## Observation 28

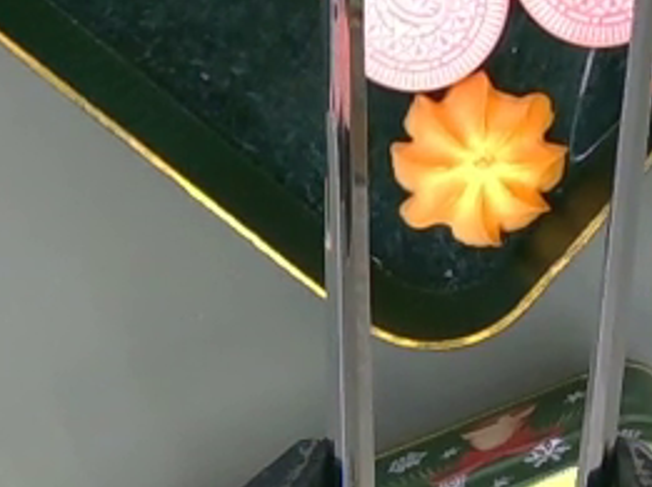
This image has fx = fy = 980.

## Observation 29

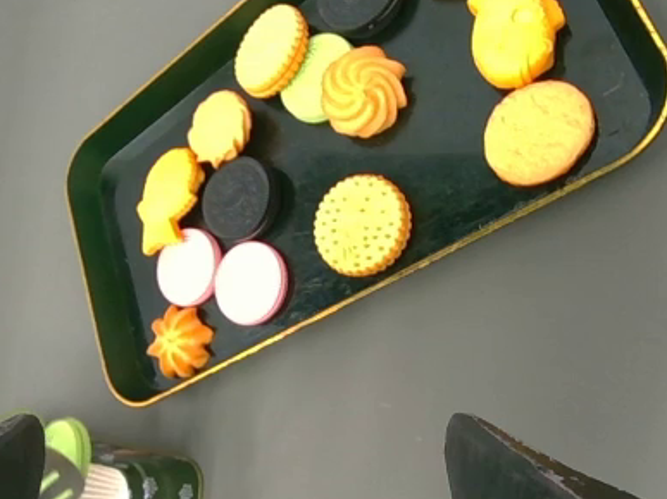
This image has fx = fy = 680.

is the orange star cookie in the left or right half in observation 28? right
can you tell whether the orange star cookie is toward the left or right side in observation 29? left
